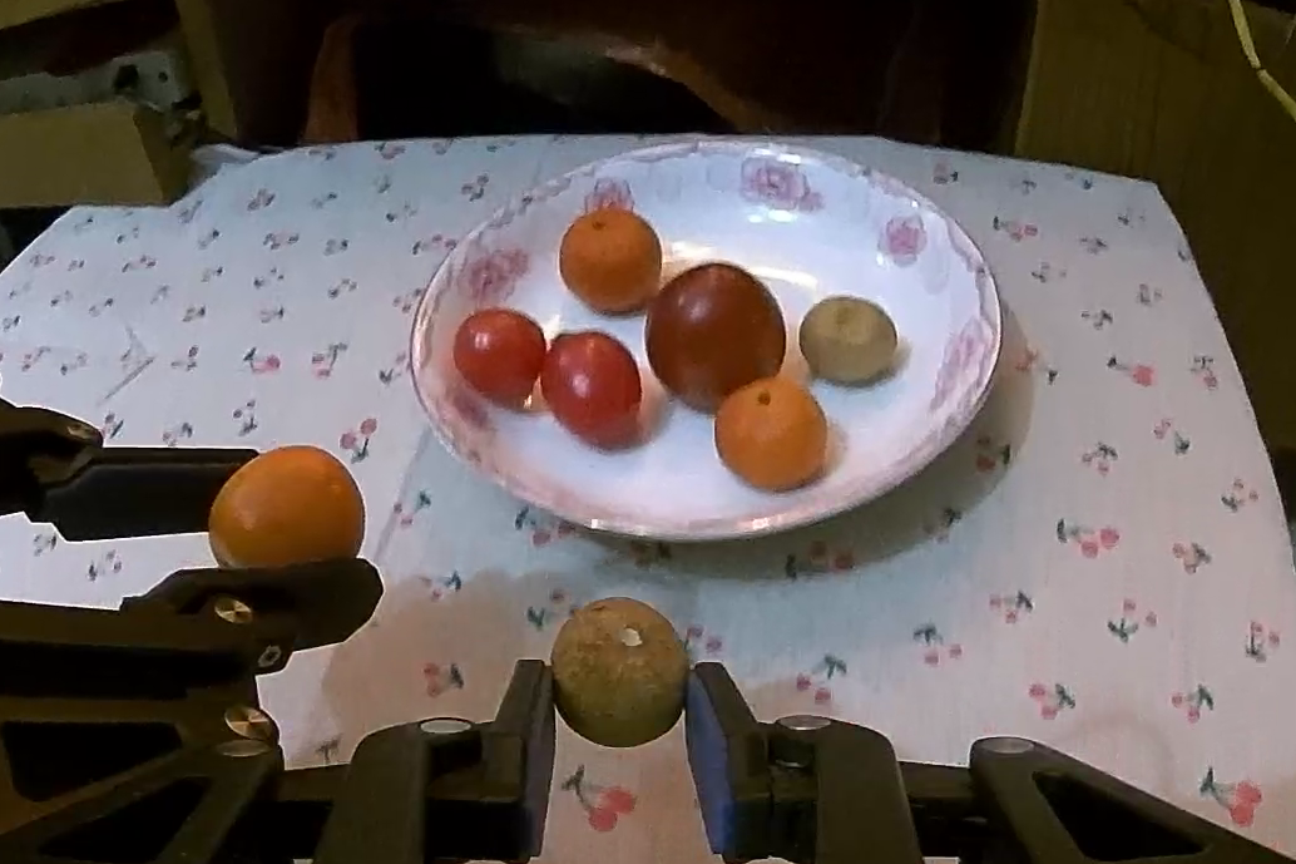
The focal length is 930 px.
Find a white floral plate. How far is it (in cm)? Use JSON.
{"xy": [812, 223], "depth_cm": 32.9}
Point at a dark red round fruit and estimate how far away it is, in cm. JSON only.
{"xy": [499, 349], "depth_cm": 27.5}
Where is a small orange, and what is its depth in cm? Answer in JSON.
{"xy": [290, 507], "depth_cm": 17.6}
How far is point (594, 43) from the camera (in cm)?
41.8
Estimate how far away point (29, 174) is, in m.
0.45
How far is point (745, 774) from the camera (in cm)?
9.9
